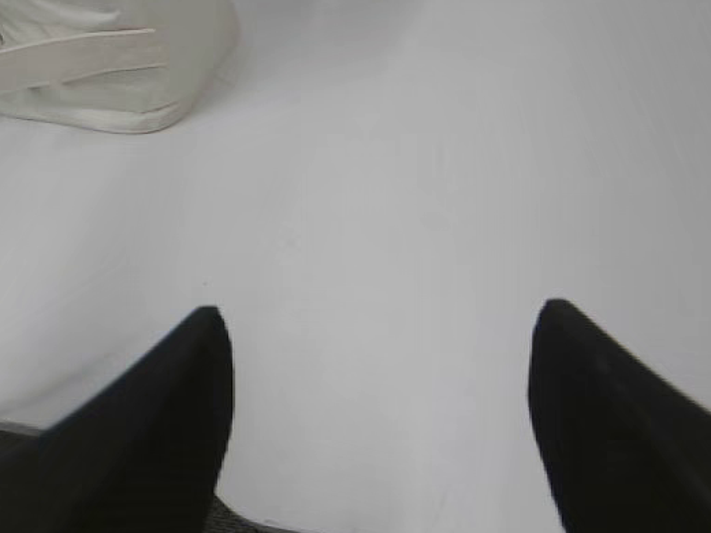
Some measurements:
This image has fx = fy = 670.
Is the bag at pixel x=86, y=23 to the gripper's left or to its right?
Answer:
left
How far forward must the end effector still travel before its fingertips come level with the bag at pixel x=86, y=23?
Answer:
approx. 28.0 centimeters
